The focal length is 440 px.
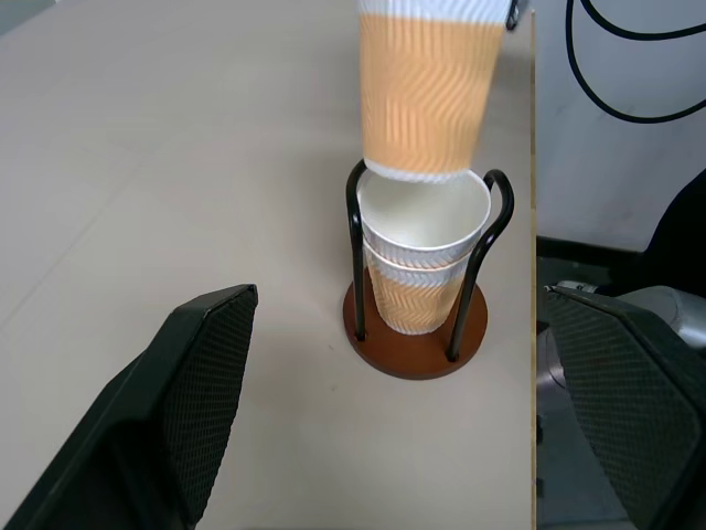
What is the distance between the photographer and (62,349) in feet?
1.075

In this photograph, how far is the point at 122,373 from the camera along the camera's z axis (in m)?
0.065

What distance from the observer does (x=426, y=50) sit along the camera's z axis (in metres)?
0.159

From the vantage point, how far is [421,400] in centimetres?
28.6

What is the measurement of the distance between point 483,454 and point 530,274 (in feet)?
0.474

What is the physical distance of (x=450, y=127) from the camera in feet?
0.580

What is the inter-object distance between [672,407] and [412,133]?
13.9 cm

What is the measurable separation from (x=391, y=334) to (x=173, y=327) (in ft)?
0.789

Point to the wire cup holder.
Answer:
(416,334)

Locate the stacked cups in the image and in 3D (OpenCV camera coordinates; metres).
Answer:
(423, 260), at (0.034, -0.003, 0.218)

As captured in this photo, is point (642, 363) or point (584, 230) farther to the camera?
point (584, 230)

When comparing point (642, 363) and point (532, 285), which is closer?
point (642, 363)

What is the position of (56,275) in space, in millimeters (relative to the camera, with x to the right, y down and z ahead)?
(-256, 7, 371)

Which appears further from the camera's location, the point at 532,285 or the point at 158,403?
the point at 532,285

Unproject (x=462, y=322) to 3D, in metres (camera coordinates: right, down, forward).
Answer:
(0.064, 0.033, 0.256)

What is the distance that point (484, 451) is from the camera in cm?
26.7

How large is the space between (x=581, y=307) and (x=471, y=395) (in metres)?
0.214

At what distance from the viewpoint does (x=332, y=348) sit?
0.312 metres

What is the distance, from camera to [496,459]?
0.264m
